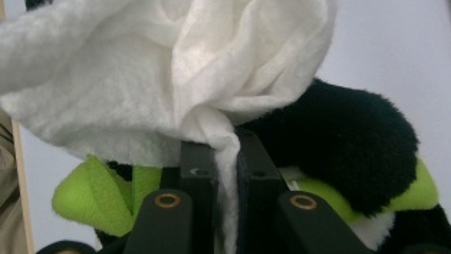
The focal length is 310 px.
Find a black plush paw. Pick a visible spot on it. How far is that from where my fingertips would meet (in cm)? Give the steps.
Where the fingertips would meet: pixel (209, 146), depth ~ 11.2 cm
Black plush paw: pixel (341, 134), depth ~ 9.1 cm
Forward = object depth - fingertip depth = 9.1 - 11.2 = -2.1 cm
Right of the fingertips ~ 3.7 cm
Down from the fingertips ~ -0.5 cm
Straight-line distance = sqrt(forward**2 + right**2 + down**2) = sqrt((-2.1)**2 + 3.7**2 + (-0.5)**2) = 4.3 cm
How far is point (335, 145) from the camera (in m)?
0.091
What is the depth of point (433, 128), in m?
0.222
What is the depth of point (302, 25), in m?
0.089
